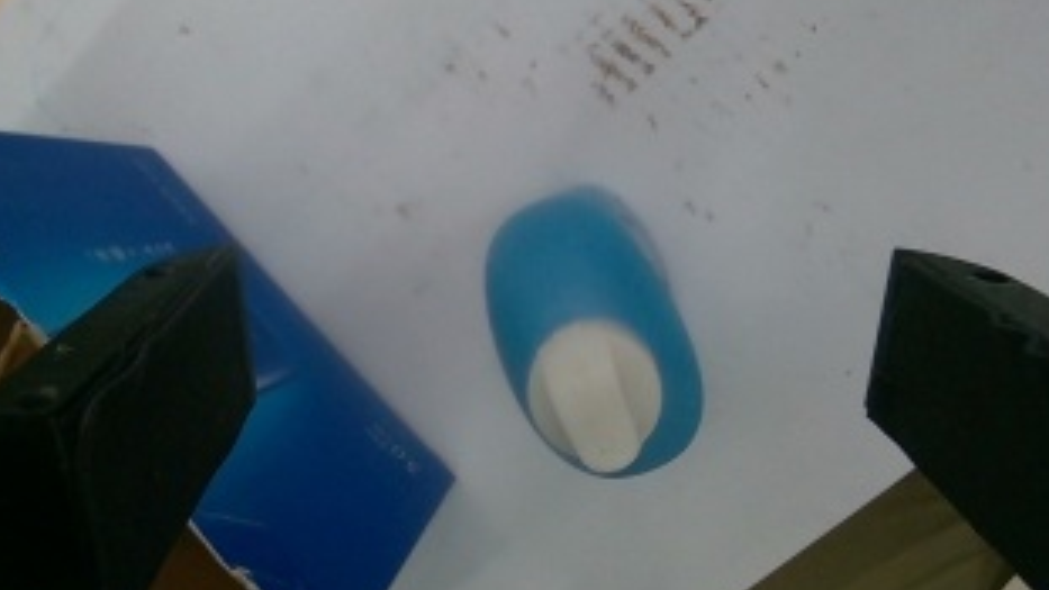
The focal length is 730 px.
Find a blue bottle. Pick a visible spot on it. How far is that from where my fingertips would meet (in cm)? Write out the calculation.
Where the fingertips would meet: at (553, 272), depth: about 11.2 cm
Blue bottle: at (588, 325), depth: about 18.6 cm
Forward = object depth - fingertip depth = 18.6 - 11.2 = 7.4 cm
Right of the fingertips: about 1.6 cm
Down from the fingertips: about 1.8 cm
Straight-line distance = sqrt(forward^2 + right^2 + down^2) = sqrt(7.4^2 + 1.6^2 + 1.8^2) = 7.8 cm
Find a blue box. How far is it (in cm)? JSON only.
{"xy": [325, 493], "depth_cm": 29.4}
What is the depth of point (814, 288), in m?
0.346
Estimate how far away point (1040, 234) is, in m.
0.327
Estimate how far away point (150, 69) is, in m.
0.402
